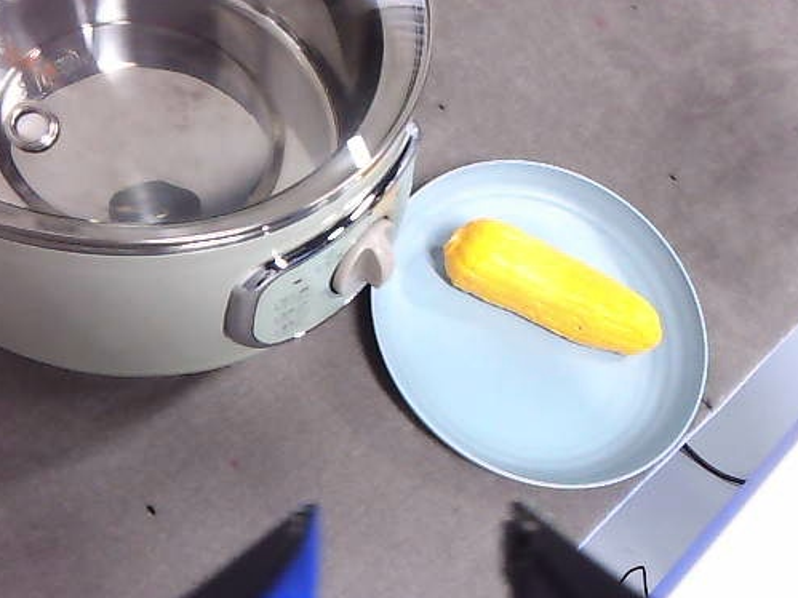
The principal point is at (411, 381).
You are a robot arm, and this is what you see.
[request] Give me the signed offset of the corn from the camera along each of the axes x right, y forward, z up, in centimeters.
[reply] (4.7, 39.1, 6.5)
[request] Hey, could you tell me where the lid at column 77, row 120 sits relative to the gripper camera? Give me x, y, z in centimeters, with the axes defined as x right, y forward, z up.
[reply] (-16.8, 36.8, 13.1)
